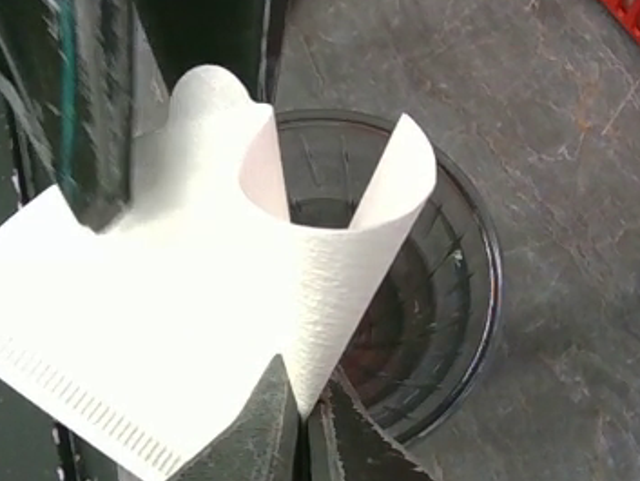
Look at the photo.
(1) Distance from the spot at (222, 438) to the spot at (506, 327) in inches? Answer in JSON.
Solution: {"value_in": 13.3}
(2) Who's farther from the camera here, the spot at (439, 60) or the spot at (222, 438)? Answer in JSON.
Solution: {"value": "spot at (439, 60)"}
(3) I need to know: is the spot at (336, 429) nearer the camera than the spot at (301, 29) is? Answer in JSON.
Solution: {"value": true}
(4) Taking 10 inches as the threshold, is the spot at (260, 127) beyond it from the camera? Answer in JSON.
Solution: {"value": false}
